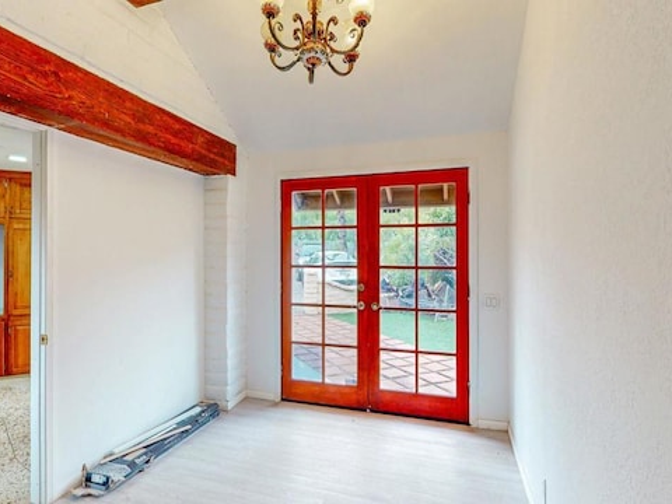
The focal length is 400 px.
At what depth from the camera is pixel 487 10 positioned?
8.21ft

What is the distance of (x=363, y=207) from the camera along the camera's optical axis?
3.63 meters

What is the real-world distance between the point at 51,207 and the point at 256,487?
2051 mm

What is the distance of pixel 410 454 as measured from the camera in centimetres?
286

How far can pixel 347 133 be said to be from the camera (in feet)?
11.6

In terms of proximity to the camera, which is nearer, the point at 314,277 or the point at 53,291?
the point at 53,291

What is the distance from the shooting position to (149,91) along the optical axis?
2.66 meters

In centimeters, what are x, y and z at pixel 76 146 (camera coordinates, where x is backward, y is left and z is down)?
(-240, 159, -65)

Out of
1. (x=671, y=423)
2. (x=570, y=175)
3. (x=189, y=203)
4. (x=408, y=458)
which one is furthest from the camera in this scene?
(x=189, y=203)

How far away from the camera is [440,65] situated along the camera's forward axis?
2876 millimetres

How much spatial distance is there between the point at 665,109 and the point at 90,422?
310cm

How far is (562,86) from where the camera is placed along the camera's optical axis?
1601 millimetres

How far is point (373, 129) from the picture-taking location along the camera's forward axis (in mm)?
3463

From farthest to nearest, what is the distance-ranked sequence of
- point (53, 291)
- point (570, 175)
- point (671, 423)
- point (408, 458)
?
1. point (408, 458)
2. point (53, 291)
3. point (570, 175)
4. point (671, 423)

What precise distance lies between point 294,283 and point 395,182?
4.41 feet

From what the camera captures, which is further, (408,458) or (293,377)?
(293,377)

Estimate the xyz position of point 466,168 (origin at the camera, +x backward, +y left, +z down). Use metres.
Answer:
(-3.39, -1.10, -0.71)

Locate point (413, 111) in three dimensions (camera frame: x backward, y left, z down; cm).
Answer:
(-324, -63, -114)

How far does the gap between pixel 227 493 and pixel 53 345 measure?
1.33 meters

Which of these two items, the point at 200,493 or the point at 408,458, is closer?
the point at 200,493

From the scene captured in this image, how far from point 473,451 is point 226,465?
1.76 metres

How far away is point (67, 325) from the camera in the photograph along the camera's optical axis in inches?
92.1

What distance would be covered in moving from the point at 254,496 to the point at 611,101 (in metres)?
2.55
